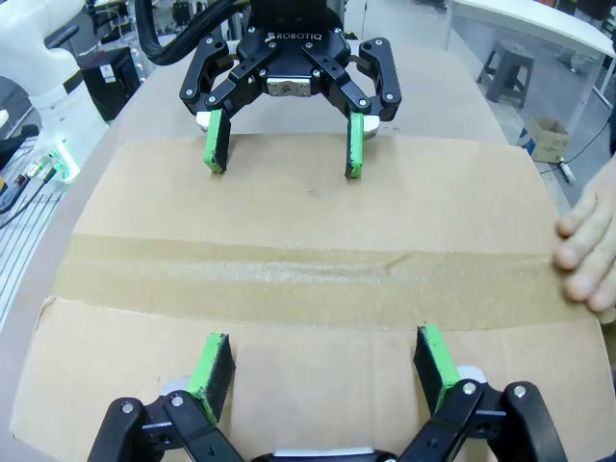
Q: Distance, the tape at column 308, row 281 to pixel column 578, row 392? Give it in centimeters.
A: 16.4 cm.
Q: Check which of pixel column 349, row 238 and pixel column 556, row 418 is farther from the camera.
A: Pixel column 349, row 238.
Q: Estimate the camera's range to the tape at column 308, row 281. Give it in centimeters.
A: 18.3 cm.
